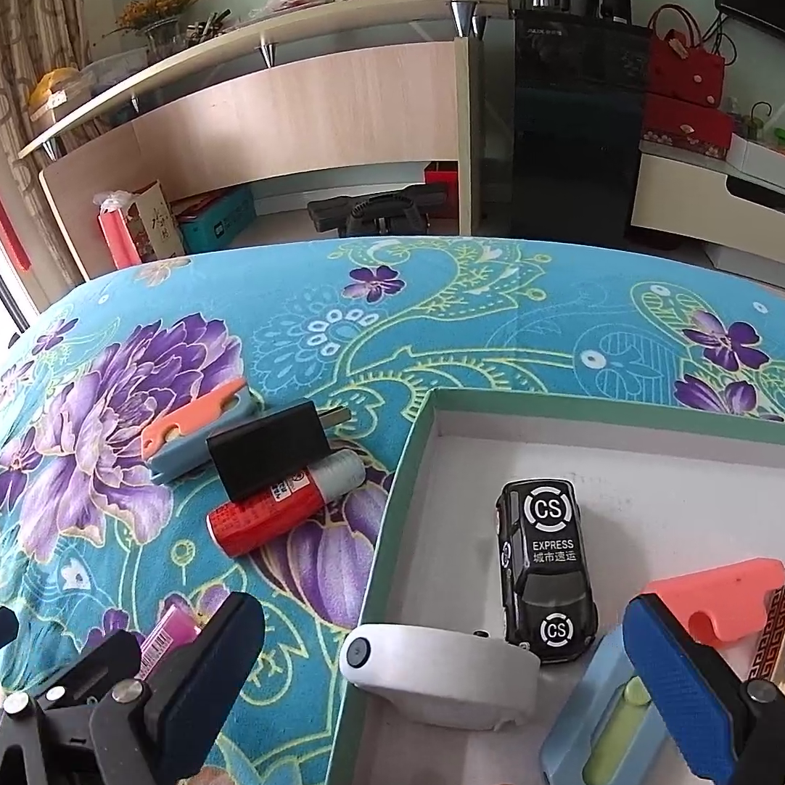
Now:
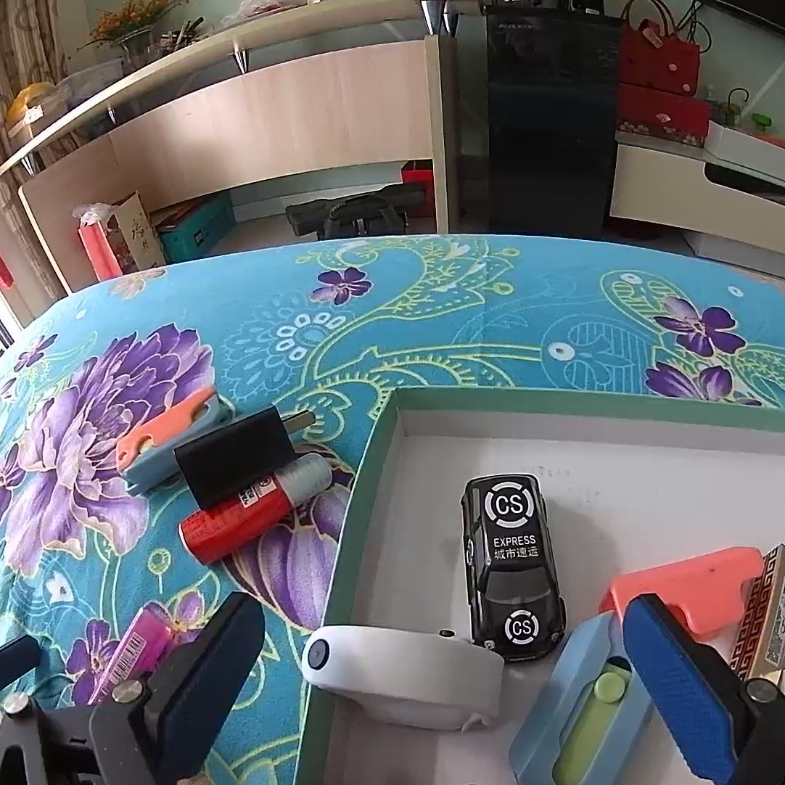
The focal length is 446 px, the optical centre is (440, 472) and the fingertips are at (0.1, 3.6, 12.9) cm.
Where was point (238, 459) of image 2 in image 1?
[271, 452]
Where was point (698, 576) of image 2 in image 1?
[724, 585]
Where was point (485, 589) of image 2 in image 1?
[522, 591]
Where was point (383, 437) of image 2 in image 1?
[420, 437]
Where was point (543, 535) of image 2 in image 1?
[579, 540]
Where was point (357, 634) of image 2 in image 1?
[395, 633]
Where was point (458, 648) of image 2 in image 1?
[494, 648]
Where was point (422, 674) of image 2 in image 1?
[458, 674]
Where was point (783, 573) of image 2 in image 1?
out of view
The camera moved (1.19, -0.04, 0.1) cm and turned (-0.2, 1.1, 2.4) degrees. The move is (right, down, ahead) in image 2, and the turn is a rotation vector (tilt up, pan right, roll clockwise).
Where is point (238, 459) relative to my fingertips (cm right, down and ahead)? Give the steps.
Match in image 1: (271, 452)
Lens distortion: too large to triangulate
Depth ≈ 17.6 cm
Right of the camera ≈ -8.6 cm
Down from the camera ≈ -0.6 cm
From the fingertips = (right, down, depth) - fingertips = (-8.6, -0.6, 17.6) - (0.1, 3.6, 12.9) = (-8.7, -4.2, 4.7) cm
Between the fingers? no
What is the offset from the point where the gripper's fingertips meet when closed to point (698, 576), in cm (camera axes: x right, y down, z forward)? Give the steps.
Match in image 1: (724, 585)
Lens distortion: too large to triangulate
Depth ≈ 14.1 cm
Right of the camera ≈ 9.5 cm
Down from the camera ≈ 3.8 cm
From the fingertips = (right, down, depth) - fingertips = (9.5, 3.8, 14.1) - (0.1, 3.6, 12.9) = (9.4, 0.2, 1.2) cm
Between the fingers? no
